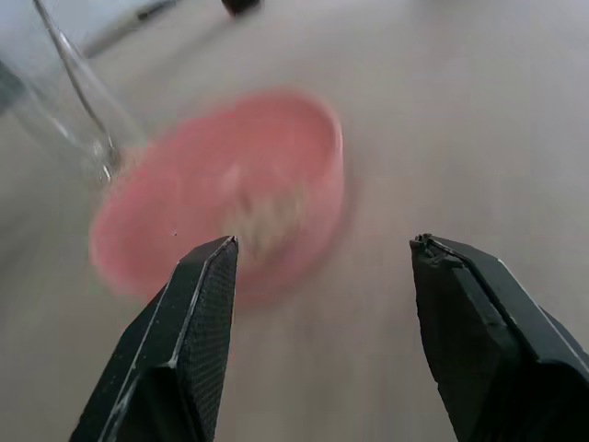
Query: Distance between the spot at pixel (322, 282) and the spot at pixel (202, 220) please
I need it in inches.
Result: 3.7
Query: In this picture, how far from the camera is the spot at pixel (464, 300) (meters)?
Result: 0.068
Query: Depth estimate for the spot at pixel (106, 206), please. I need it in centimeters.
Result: 21.4
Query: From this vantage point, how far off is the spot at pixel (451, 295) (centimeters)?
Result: 7.3
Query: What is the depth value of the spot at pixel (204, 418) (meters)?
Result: 0.065
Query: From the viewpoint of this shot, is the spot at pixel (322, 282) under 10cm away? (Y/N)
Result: N
